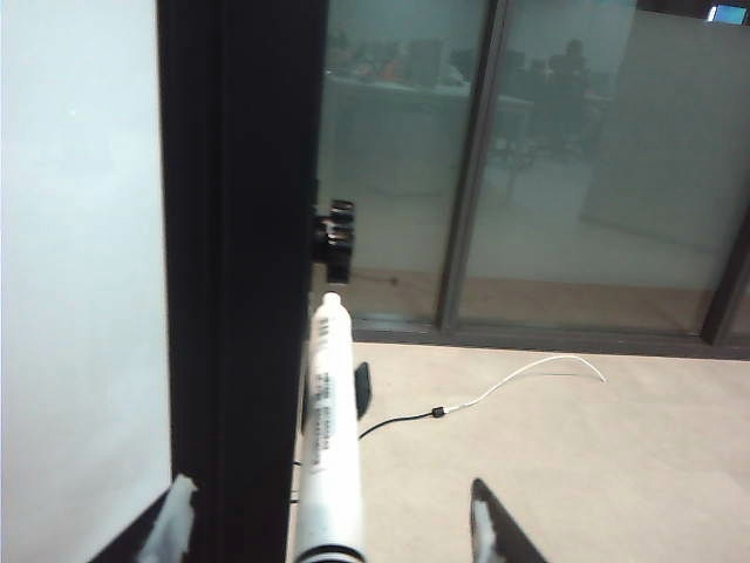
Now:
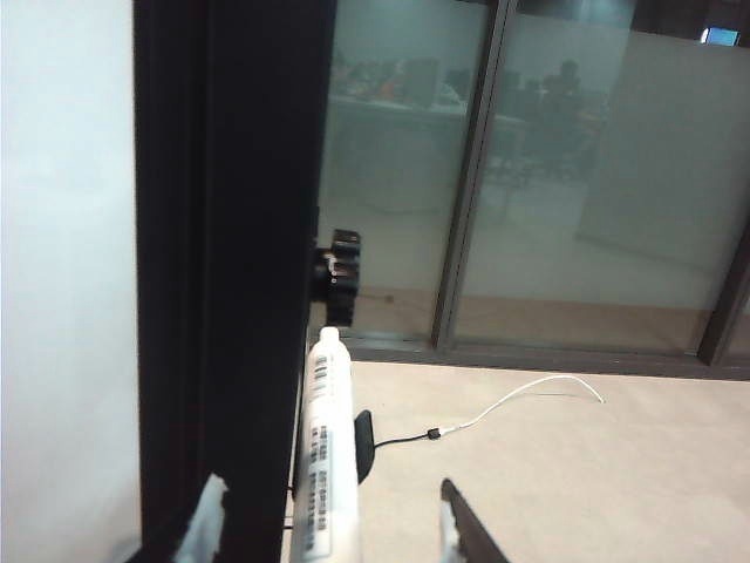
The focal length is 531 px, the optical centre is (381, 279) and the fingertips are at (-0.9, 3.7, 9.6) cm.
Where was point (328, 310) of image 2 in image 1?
[328, 269]
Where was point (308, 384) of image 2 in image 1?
[313, 341]
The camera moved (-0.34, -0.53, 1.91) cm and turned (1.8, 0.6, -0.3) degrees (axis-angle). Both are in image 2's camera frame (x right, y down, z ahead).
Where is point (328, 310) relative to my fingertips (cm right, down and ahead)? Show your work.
In image 1: (328, 269)
Lens distortion: small
Without the rotation = (328, 269) rotated by (-1.8, -0.6, 0.3) degrees = (322, 285)
Shift in y = 285 - 310 = -25 px
Pixels from centre = 285 - 279 = 6 px
Depth = (focal length · move down - pixels from centre · move ahead) / shift = (531 · (-0.53) - 6 · 1.91) / (-25) = (-281.43 - 11.46) / (-25) = -292.89 / (-25) = 11.7 cm
Right of the camera = (x - centre x) · depth / focal length = (328 - 381) · 11.7 / 531 = -1.2 cm
Down from the camera = (y - centre y) · depth / focal length = (310 - 279) · 11.7 / 531 = 0.7 cm
Offset = (right, down, depth) - fingertips = (-1.2, 0.7, 11.7) - (-0.9, 3.7, 9.6) = (-0.3, -3.0, 2.1) cm
Between the fingers? no
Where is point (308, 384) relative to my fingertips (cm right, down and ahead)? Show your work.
In image 1: (313, 341)
Lens distortion: small
Without the rotation = (313, 341) rotated by (-1.8, -0.6, 0.3) degrees = (307, 358)
Shift in y = 358 - 384 = -26 px
Pixels from centre = 358 - 279 = 79 px
Depth = (focal length · move down - pixels from centre · move ahead) / shift = (531 · (-0.53) - 79 · 1.91) / (-26) = (-281.43 - 150.89) / (-26) = -432.32 / (-26) = 16.6 cm
Right of the camera = (x - centre x) · depth / focal length = (308 - 381) · 16.6 / 531 = -2.3 cm
Down from the camera = (y - centre y) · depth / focal length = (384 - 279) · 16.6 / 531 = 3.3 cm
Offset = (right, down, depth) - fingertips = (-2.3, 3.3, 16.6) - (-0.9, 3.7, 9.6) = (-1.4, -0.4, 7.0) cm
Between the fingers? no
